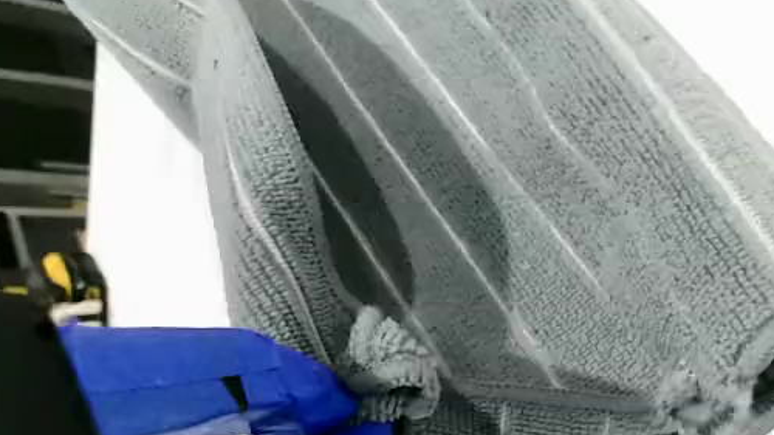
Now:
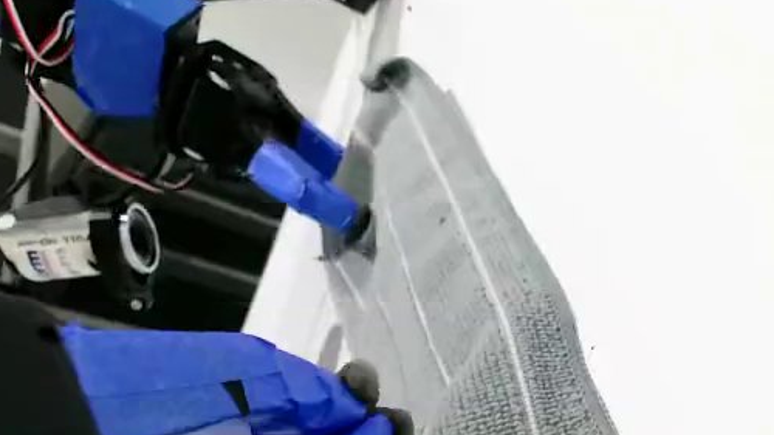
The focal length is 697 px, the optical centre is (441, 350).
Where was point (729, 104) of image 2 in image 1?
out of view
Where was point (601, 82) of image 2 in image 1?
out of view
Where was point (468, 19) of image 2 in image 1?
out of view
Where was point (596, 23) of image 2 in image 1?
out of view
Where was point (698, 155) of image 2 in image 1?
out of view
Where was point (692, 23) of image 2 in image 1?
out of view
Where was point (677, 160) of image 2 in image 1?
out of view
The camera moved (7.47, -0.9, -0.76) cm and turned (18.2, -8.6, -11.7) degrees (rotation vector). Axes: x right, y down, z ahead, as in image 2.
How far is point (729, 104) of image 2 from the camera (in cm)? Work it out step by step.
Same point in image 1: out of view, so can't triangulate
Estimated depth ≈ 14.3 cm
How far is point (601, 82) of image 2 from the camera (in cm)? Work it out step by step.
Same point in image 1: out of view, so can't triangulate
Estimated depth ≈ 19.2 cm
